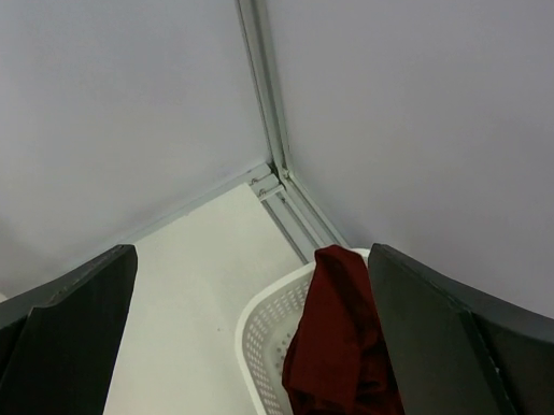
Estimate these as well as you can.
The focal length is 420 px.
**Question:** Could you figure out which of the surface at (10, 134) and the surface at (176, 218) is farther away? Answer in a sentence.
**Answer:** That's the surface at (176, 218).

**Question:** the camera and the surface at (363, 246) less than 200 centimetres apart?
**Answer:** Yes

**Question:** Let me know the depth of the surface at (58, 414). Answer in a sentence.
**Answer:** The camera is 9.1 centimetres from the surface at (58, 414).

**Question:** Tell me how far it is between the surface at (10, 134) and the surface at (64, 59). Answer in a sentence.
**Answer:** That's roughly 11.8 centimetres.

